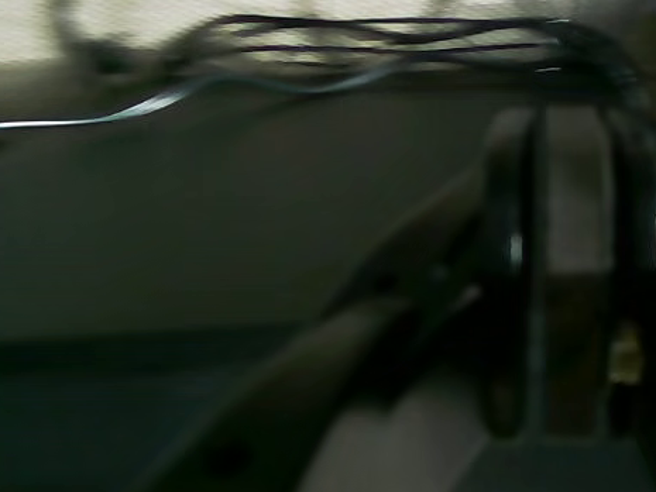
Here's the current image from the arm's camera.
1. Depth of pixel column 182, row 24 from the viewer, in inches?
about 13.7 inches
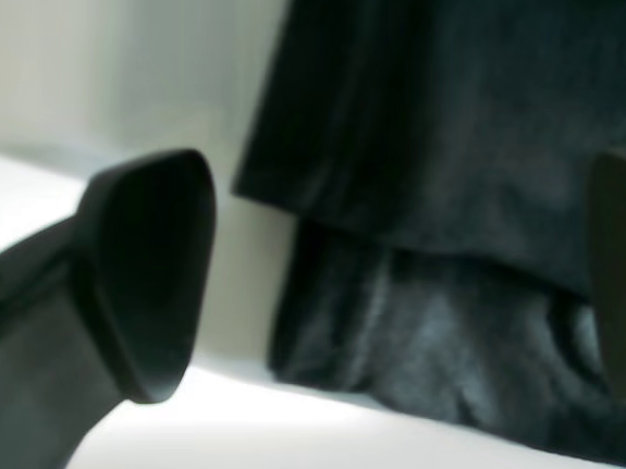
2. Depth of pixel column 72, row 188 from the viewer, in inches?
about 5.5 inches
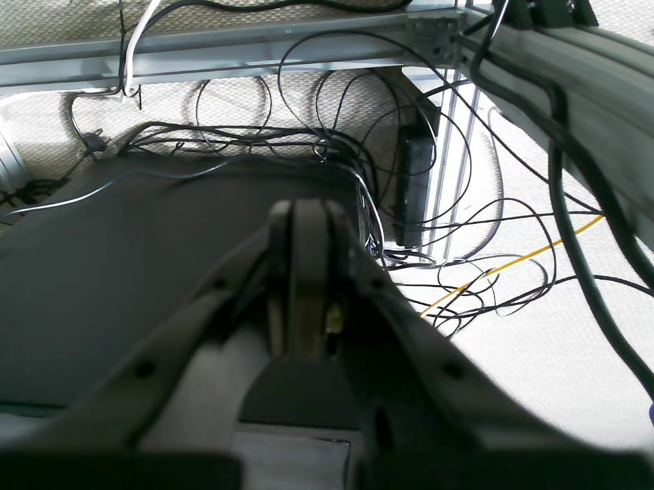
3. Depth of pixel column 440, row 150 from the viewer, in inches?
about 22.7 inches
